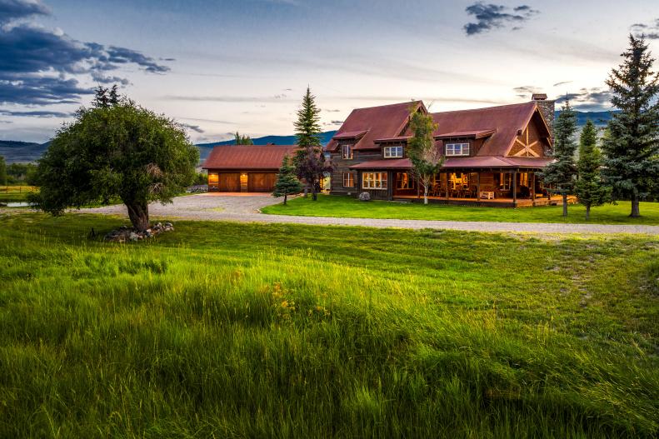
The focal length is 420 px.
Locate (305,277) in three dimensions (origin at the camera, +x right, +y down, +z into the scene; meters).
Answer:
(-0.50, 1.21, 8.73)

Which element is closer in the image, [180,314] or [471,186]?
[180,314]

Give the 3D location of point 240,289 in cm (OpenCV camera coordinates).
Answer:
(-156, 122, 735)

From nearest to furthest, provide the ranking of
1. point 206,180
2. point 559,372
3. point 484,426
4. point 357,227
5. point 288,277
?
point 484,426 < point 559,372 < point 288,277 < point 357,227 < point 206,180

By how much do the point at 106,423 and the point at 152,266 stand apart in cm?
747

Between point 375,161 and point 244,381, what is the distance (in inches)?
1594

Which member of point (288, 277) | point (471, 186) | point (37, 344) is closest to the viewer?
point (37, 344)

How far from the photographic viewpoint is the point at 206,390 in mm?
3996

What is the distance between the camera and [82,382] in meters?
3.97

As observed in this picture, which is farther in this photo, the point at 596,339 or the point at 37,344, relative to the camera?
the point at 596,339

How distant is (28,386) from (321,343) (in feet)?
9.60

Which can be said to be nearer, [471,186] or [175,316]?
[175,316]

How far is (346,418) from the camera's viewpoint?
11.5 ft

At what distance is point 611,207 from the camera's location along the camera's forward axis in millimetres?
31188

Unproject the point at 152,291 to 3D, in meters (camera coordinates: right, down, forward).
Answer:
(-3.28, 1.32, 7.76)

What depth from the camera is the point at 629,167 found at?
79.9ft

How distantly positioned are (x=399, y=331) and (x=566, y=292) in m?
6.40

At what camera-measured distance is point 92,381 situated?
13.1 feet

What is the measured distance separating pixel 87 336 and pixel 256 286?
2.89m

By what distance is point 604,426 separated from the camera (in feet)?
11.4

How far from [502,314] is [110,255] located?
10.0 m

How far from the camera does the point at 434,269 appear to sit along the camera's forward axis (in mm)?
12797

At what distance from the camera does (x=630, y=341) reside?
6918mm
